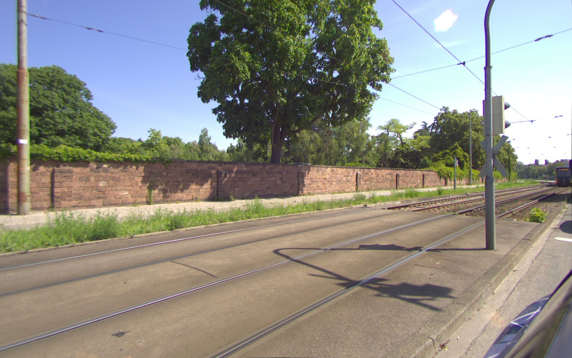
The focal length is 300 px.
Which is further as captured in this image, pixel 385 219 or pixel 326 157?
pixel 326 157

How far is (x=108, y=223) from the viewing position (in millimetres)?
7376

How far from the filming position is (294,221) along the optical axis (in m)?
9.34

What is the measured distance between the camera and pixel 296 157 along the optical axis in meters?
75.1

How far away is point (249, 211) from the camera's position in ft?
33.1

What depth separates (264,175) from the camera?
17758mm

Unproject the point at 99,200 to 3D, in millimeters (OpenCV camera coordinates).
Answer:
(-7324, 954, 11876)

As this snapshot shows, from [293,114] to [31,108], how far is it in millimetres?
43537

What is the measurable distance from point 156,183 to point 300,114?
8.13 meters

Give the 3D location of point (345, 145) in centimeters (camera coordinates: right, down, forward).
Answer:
(1241, -568, 5787)

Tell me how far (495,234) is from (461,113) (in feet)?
226

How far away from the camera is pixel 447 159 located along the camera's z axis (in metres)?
44.1

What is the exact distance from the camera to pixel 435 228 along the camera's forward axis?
7974 millimetres

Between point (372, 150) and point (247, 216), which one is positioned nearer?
point (247, 216)

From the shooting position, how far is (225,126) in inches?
614

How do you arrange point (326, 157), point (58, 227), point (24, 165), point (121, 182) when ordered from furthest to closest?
point (326, 157) > point (121, 182) > point (24, 165) > point (58, 227)

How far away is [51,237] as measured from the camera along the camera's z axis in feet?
19.5

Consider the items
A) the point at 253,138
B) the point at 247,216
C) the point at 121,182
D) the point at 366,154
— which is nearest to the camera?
the point at 247,216

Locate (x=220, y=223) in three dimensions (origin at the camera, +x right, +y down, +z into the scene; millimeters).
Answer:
(-1803, 1351, 8707)

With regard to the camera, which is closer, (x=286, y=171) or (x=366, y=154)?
(x=286, y=171)

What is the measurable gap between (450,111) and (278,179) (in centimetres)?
6940

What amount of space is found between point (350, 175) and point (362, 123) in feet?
111

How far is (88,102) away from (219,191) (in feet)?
133
